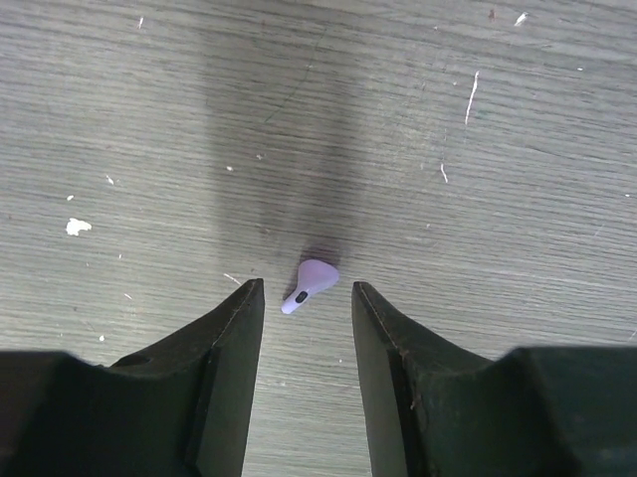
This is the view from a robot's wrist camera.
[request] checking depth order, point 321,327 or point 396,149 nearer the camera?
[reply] point 396,149
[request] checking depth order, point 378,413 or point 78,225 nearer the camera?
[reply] point 378,413
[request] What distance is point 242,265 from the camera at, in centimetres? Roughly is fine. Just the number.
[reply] 16
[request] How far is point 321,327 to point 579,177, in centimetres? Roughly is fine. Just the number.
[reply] 12
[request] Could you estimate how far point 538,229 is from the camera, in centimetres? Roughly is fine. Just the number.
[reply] 15
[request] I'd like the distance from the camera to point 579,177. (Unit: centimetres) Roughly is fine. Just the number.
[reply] 14
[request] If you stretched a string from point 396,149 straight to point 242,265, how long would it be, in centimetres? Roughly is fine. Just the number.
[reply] 8
